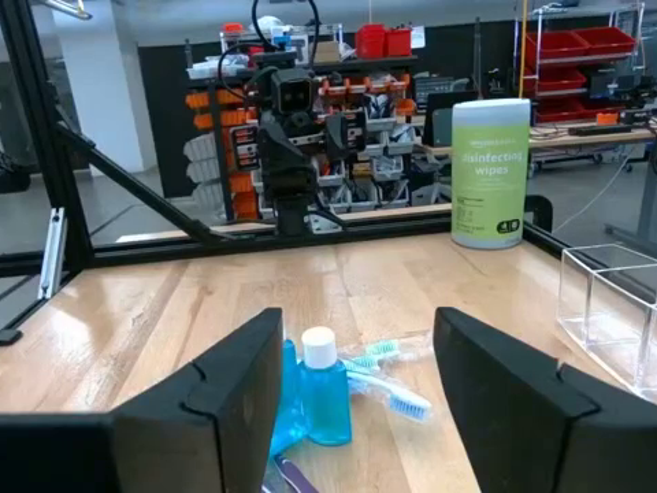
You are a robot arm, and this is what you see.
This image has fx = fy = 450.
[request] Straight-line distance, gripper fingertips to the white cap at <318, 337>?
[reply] About 19.6 centimetres.
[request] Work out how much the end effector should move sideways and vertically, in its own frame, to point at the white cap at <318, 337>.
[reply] Left by 0.9 centimetres, down by 10.6 centimetres.
